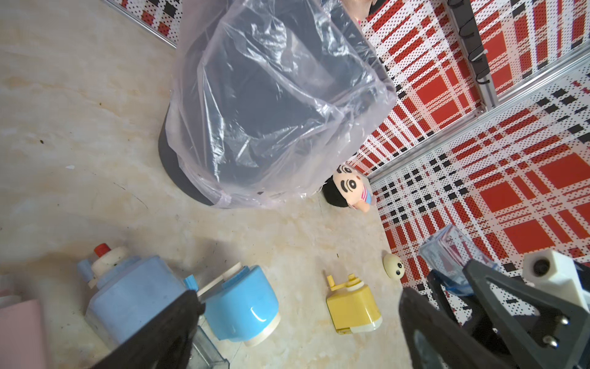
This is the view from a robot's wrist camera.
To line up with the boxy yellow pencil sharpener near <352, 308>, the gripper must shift right.
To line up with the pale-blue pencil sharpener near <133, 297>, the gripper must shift left.
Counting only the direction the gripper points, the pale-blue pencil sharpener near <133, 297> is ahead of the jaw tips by 44 mm.
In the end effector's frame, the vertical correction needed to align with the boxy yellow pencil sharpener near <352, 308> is 268 mm down.
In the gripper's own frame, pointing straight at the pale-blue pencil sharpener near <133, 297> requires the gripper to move down.
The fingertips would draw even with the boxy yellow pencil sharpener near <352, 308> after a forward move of 174 mm.
